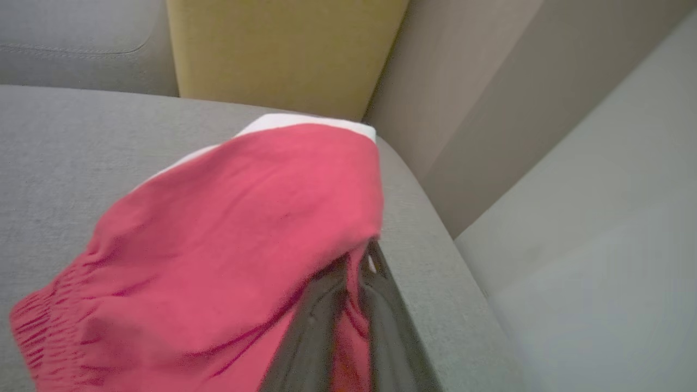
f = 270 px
**is the point at x=391, y=32 nearer to camera compared to the point at x=487, y=337
Answer yes or no.**
No

**Checking: how far is the point at x=193, y=80 from my camera right now? Tell me briefly.**
About 37.4cm.

**What's the camera depth reading for the point at x=247, y=60? Tell me briefly.**
Looks like 35.0cm.

**The point at x=368, y=46 is how far from the camera? Answer in a sentence.**
I'd estimate 38.5cm.

**Quick one: depth of the point at x=268, y=102? Answer in a sentence.**
It's roughly 40.2cm from the lens.

**distance from camera to the point at x=444, y=262? Tell me briefly.**
Approximately 26.2cm.

**Distance, the point at x=193, y=80 to the point at x=268, y=102? Tell me briefly.**
Estimated: 10.6cm.

